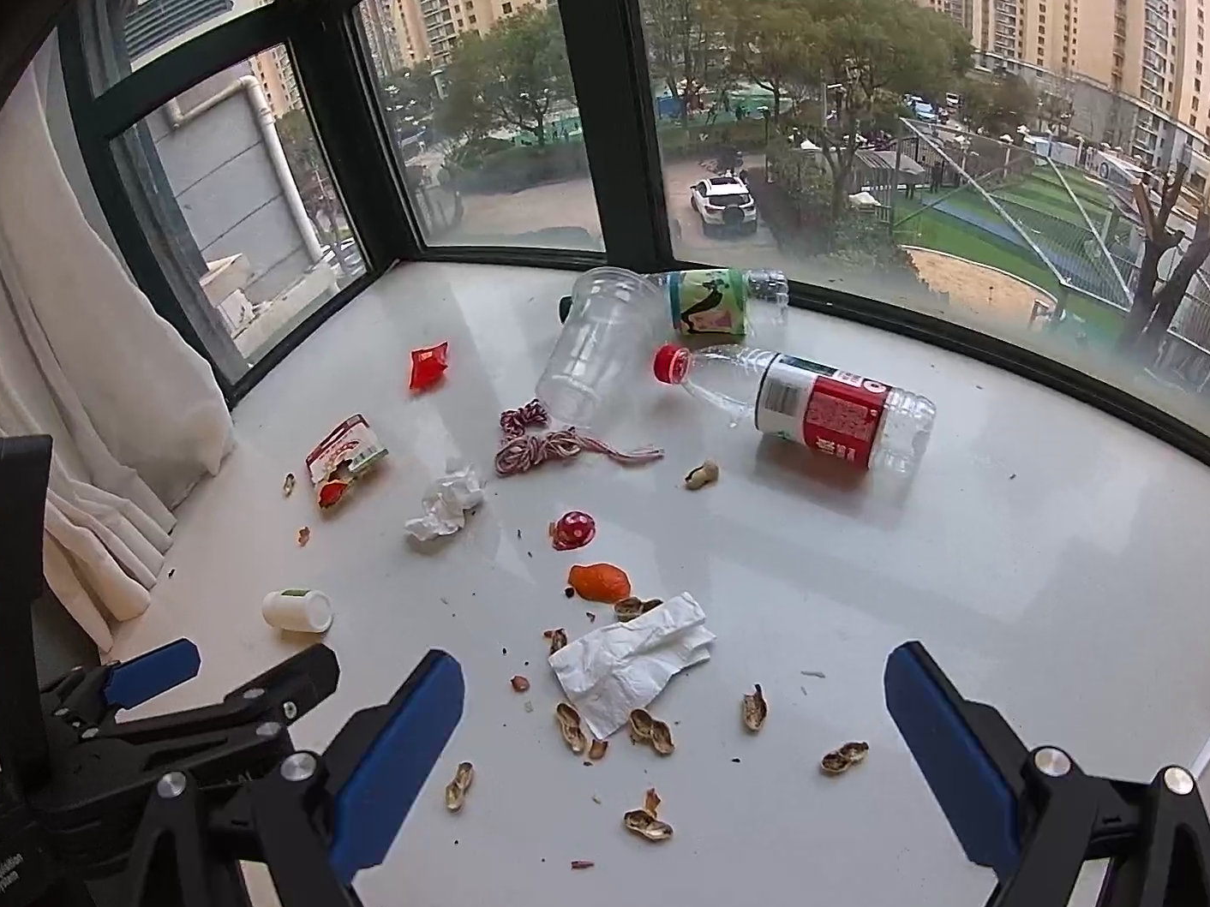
Suppose the red dotted wrapper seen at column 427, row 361 is pushed on its left side, camera view. Does it slide toward the white tissue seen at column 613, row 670? -> Yes.
Would pushing the white tissue toward the red dotted wrapper send it rightward in this image? -> No.
Which of the white tissue or the red dotted wrapper could the wrist camera touch with a longer straight move? -> The red dotted wrapper.
